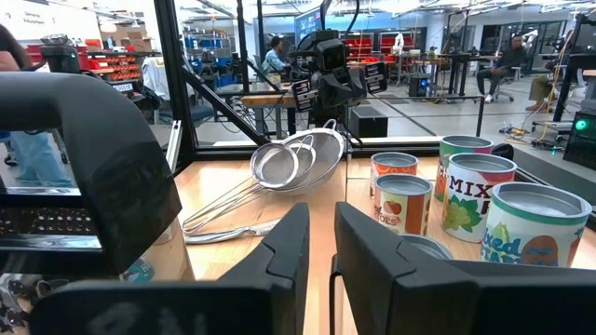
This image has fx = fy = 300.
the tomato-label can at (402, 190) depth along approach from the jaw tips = 222 millimetres
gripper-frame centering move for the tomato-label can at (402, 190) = 112 millimetres to the right; 91 millimetres down
